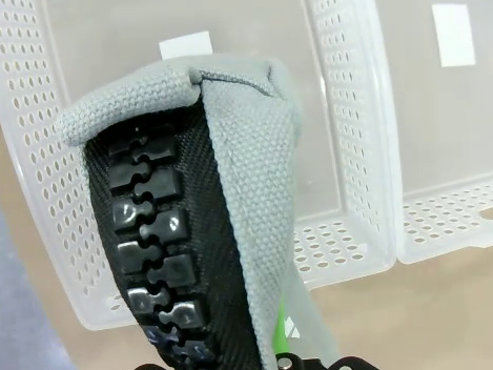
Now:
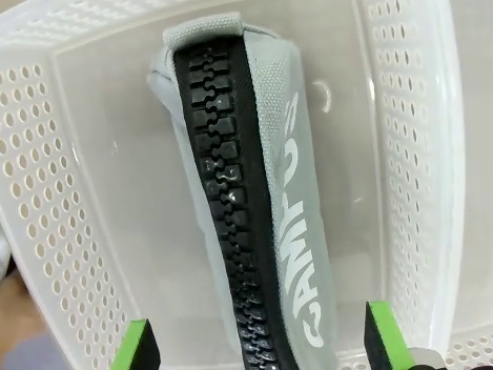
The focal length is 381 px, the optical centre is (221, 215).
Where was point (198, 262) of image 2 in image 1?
hidden
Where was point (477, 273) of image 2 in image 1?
[421, 125]
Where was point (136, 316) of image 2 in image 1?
hidden
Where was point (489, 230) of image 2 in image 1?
[422, 80]
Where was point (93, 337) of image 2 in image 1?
[51, 188]
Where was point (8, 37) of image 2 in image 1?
out of view
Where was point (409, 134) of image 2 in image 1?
out of view
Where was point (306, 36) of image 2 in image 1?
out of view
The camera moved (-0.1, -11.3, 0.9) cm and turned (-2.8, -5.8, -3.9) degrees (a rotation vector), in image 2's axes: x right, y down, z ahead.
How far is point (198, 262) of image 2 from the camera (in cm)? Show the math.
In image 1: hidden, so can't triangulate
Estimated depth ≈ 25.2 cm
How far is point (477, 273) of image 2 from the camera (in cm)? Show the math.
In image 1: (421, 125)
Lens distortion: too large to triangulate
Estimated depth ≈ 23.2 cm
